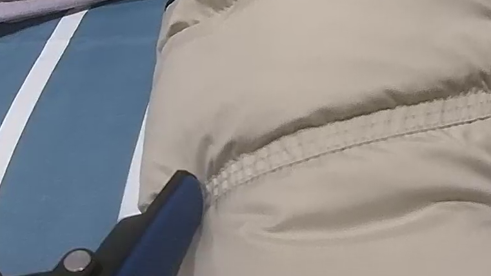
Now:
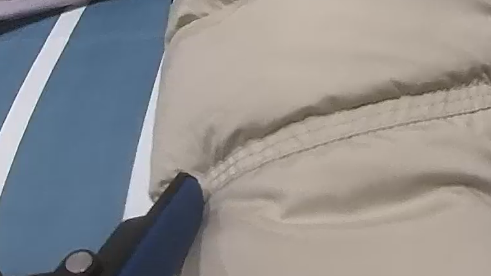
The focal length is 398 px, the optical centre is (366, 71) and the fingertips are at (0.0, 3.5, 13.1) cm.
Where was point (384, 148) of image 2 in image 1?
[378, 160]
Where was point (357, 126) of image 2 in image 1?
[350, 137]
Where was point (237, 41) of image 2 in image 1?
[233, 47]
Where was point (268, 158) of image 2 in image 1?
[259, 171]
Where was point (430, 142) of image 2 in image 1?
[426, 154]
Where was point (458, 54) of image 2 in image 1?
[455, 60]
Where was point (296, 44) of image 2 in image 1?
[295, 51]
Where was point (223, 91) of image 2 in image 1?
[216, 99]
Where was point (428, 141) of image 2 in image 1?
[424, 153]
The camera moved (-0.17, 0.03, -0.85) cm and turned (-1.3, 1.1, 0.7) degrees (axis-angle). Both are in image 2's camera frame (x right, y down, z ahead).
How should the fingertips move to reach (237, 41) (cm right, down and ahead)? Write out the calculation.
In image 1: (233, 47)
Lens distortion: small
Without the rotation = (233, 47) rotated by (1.3, -1.1, -0.7) degrees = (224, 39)
Disparity in x = 224 - 237 = -13 px
Pixels from centre = 224 - 366 = -142 px
Depth = (focal length * move right - pixels from centre * move ahead) / disparity = (398 * (-0.17) - (-142) * (-0.85)) / (-13) = (-67.66 - 120.7) / (-13) = -188.36 / (-13) = 14.5 cm
Right of the camera: about -4.9 cm
Down from the camera: about -1.1 cm
From the fingertips = (right, down, depth) - fingertips = (-4.9, -1.1, 14.5) - (0.0, 3.5, 13.1) = (-4.9, -4.6, 1.4) cm
Between the fingers? no
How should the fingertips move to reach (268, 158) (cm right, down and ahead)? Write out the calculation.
In image 1: (259, 171)
Lens distortion: too large to triangulate
Estimated depth: about 11.6 cm
Right of the camera: about -3.0 cm
Down from the camera: about 2.6 cm
From the fingertips = (right, down, depth) - fingertips = (-3.0, 2.6, 11.6) - (0.0, 3.5, 13.1) = (-3.0, -0.9, -1.5) cm
Between the fingers? maybe
